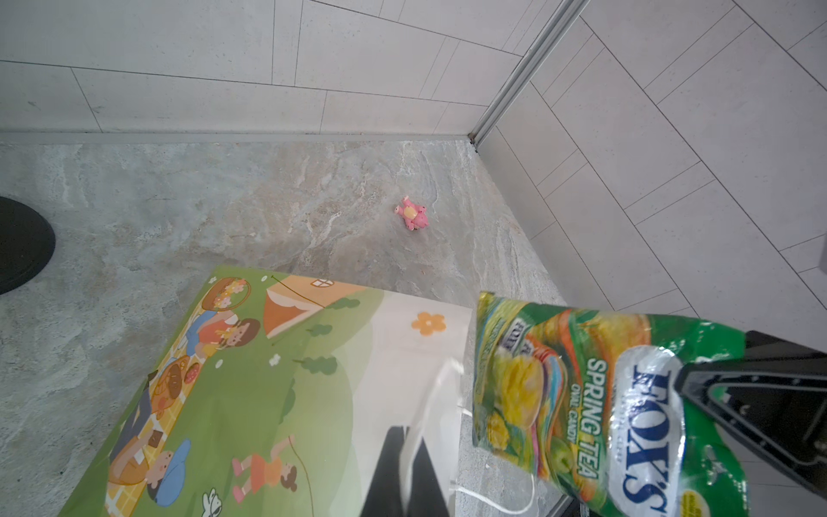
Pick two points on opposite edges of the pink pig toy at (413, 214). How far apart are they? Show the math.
True span ≈ 6.4 cm
Edge pixels: (402, 201), (424, 227)
Apparent span = √((424 - 402)² + (227 - 201)²) = 34 px
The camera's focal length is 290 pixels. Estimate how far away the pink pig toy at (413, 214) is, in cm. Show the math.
Depth = focal length · true span / apparent span = 290 · 6.4 / 34 = 54.6 cm
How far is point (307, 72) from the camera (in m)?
0.48
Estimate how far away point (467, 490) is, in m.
0.39
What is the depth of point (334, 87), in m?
0.52
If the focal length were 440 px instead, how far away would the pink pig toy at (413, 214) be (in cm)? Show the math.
Depth = focal length · true span / apparent span = 440 · 6.4 / 34 = 82.8 cm
